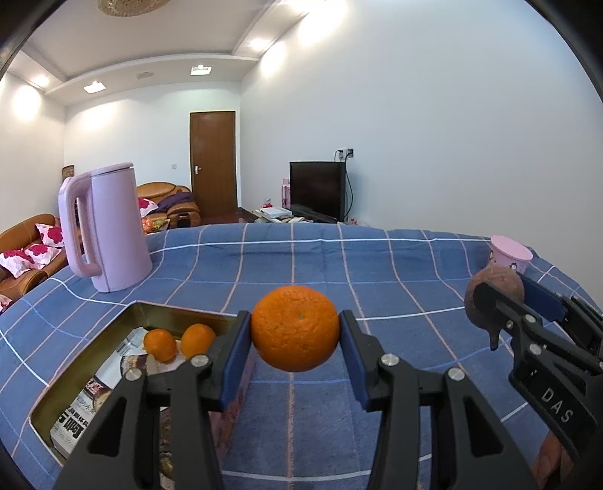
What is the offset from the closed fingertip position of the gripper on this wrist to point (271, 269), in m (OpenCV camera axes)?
(-0.039, -0.015, 0.246)

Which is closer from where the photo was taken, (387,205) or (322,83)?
(387,205)

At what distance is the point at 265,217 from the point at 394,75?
5.557ft

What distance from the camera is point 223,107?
3.50m

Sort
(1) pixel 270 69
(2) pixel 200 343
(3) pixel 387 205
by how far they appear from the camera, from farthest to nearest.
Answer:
(1) pixel 270 69
(3) pixel 387 205
(2) pixel 200 343

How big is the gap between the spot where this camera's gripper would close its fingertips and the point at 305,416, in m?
0.09

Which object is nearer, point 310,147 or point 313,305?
point 313,305

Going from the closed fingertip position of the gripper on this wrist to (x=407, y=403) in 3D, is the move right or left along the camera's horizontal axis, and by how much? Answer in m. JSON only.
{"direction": "right", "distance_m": 0.033}

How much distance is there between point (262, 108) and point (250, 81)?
0.90 m

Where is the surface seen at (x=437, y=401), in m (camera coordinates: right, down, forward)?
(0.051, 0.051, 0.059)

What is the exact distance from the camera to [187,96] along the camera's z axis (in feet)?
10.12

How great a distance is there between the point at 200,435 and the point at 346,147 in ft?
6.02

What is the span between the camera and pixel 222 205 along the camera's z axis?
4.19 metres

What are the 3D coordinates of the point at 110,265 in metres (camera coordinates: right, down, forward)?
(-0.311, 0.013, 0.298)

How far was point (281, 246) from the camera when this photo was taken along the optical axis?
1.309 ft

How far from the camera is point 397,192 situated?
1294 millimetres

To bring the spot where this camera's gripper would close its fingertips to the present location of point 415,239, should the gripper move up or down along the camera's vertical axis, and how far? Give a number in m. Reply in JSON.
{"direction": "up", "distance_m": 0.069}

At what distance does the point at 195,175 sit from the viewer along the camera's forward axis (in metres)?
3.72

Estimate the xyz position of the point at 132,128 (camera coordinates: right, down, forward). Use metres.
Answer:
(-2.837, -2.246, 2.784)

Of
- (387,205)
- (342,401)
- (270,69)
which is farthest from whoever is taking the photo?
(270,69)

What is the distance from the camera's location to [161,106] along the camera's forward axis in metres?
2.92

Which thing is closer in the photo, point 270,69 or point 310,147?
point 310,147

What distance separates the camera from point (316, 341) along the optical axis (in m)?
0.10

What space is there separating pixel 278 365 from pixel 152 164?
4.33 m

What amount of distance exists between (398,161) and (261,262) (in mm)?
1240

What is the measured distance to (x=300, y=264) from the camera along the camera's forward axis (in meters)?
0.38

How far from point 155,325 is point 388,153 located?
149.1 centimetres
